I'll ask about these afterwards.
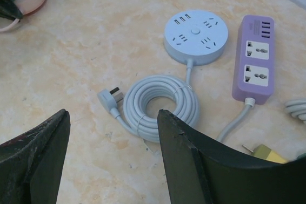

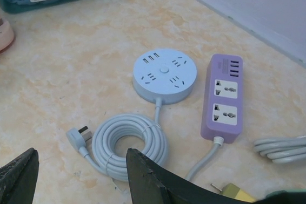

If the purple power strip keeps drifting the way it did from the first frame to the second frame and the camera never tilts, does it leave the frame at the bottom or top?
Bottom
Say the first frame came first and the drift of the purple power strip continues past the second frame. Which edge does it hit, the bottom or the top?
The bottom
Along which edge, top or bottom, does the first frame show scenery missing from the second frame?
Bottom
